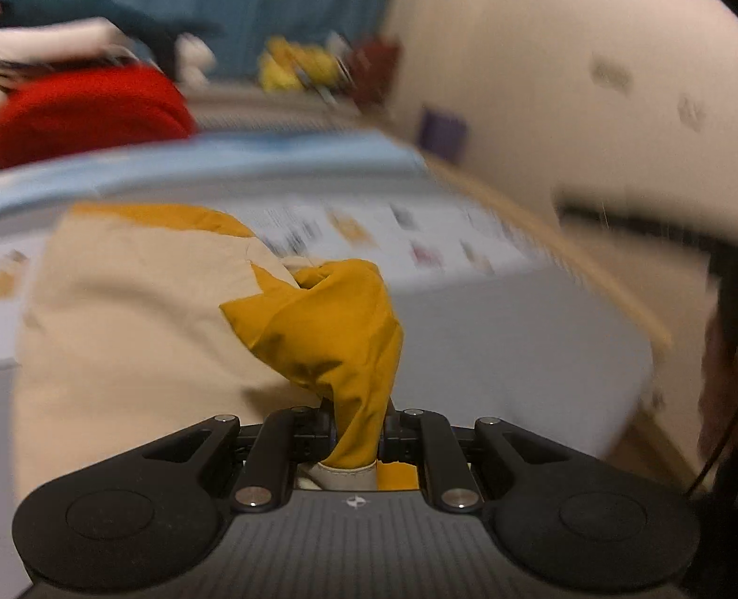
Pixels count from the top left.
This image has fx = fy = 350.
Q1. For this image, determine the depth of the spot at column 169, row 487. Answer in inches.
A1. The spot at column 169, row 487 sits about 2.1 inches away.

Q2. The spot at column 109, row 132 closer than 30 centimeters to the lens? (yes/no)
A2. no

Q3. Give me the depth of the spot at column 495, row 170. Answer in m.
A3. Roughly 1.356 meters.

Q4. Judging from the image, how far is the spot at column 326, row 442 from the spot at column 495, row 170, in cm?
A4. Around 150.4 centimeters, point to point.

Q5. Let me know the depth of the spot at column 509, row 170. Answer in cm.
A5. I'd estimate 130.4 centimeters.

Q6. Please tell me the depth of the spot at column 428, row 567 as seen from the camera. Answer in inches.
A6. About 1.6 inches from the camera.

